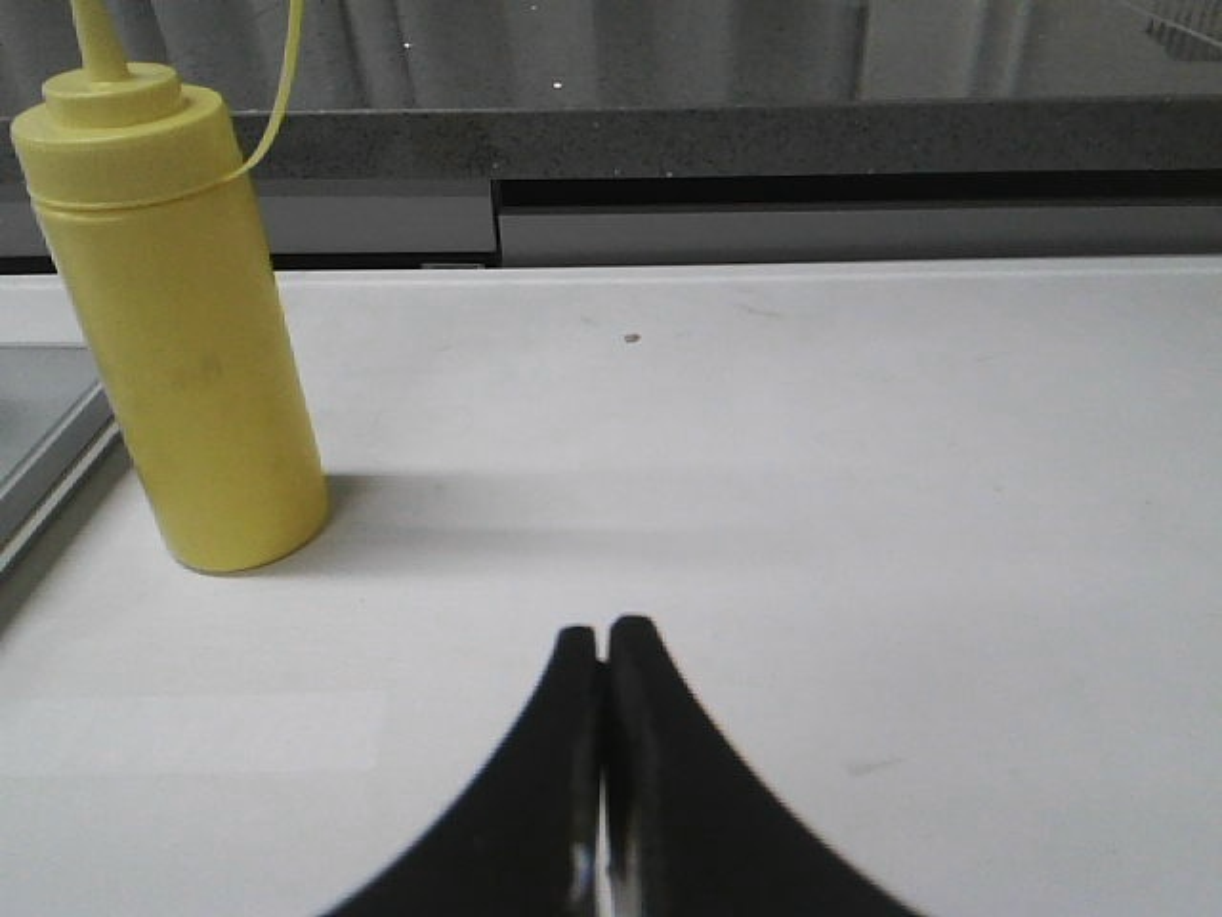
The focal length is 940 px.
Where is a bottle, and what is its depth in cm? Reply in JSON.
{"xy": [178, 316], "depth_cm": 29.3}
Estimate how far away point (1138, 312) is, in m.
0.505
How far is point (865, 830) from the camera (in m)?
0.262
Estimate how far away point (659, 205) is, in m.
0.572
